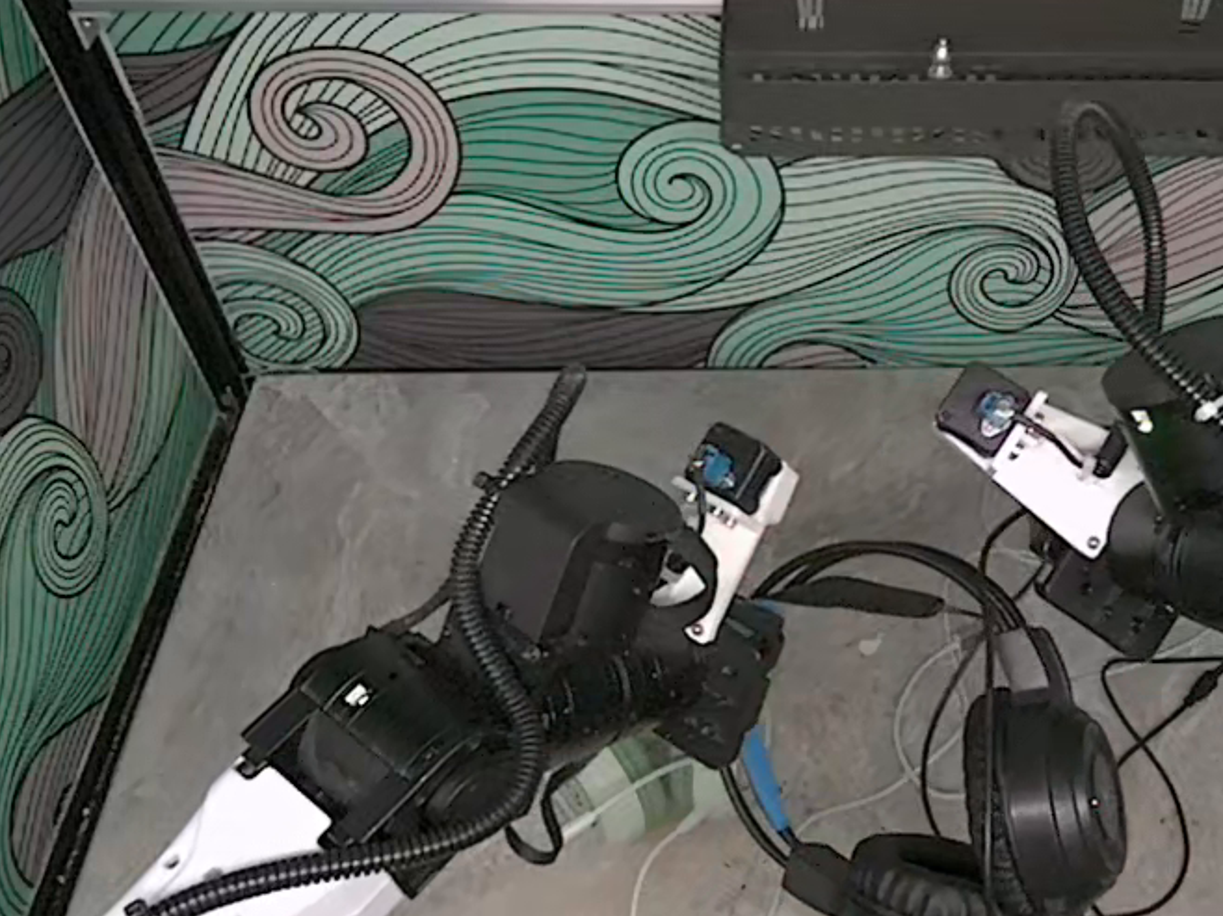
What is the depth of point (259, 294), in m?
1.227
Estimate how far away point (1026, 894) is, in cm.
59.2
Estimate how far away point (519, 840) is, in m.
0.550
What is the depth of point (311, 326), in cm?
125.3
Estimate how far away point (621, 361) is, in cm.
126.5
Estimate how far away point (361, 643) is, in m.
0.495
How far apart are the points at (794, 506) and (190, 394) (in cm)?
81.5
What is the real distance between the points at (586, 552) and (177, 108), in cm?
79.1
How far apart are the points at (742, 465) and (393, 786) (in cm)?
21.1
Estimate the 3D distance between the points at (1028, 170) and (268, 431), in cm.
70.7
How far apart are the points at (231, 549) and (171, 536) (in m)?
0.102
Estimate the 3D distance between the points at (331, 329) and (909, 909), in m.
0.882
